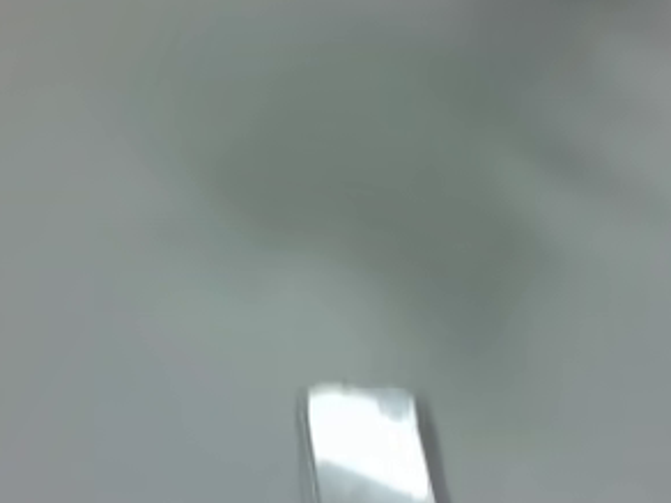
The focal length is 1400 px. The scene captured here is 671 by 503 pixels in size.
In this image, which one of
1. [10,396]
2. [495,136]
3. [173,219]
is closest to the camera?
[10,396]

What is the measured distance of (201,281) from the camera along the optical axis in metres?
0.306

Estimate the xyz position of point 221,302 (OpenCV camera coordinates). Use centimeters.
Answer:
(-2.5, 1.1, 30.5)

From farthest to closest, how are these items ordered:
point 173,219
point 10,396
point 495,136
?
point 495,136 > point 173,219 > point 10,396

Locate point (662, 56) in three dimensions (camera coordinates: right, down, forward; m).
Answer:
(0.087, -0.052, 0.387)

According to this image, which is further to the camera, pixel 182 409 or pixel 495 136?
pixel 495 136

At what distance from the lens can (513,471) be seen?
12.06 inches

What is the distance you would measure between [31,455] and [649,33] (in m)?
0.211

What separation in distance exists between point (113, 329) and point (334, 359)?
49 millimetres

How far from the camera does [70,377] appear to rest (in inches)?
11.18

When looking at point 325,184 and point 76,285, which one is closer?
point 76,285

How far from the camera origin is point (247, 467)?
0.287 metres

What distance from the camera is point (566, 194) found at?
1.155 feet

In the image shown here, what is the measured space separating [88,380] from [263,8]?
0.375 ft

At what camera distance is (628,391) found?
32.6cm

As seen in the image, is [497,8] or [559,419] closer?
[559,419]

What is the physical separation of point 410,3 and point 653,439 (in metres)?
0.128

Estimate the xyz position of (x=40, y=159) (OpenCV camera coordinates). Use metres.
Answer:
(-0.066, -0.021, 0.309)

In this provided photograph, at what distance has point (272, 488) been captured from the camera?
0.287 metres

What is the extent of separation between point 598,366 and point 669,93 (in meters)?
0.091

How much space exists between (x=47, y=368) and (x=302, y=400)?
0.055 meters

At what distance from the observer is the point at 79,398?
0.283m

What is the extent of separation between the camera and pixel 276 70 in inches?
13.49
